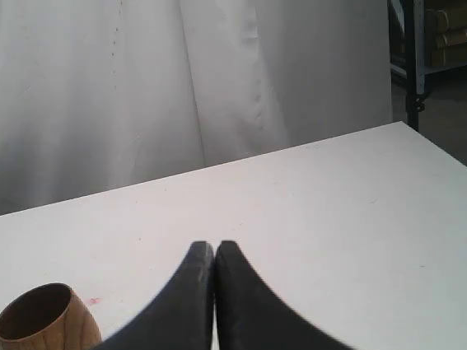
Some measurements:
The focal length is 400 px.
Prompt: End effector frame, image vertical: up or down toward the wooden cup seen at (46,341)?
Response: down

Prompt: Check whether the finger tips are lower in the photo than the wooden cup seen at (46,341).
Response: no

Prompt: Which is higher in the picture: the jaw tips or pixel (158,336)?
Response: the jaw tips

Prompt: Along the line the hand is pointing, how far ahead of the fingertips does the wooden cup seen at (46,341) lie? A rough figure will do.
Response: 0.15 m

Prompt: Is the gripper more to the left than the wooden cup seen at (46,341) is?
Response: no

